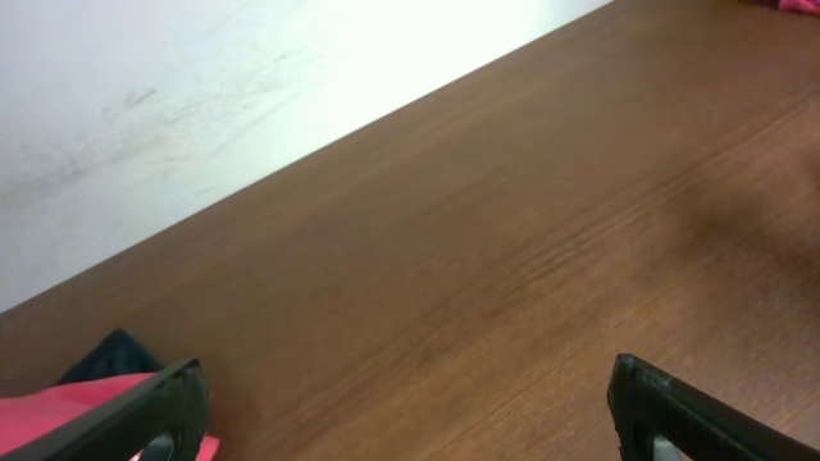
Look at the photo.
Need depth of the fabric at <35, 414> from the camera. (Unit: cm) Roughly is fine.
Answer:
28 cm
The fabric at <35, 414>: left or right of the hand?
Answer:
left
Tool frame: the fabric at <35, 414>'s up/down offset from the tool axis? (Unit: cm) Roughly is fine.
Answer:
16 cm down
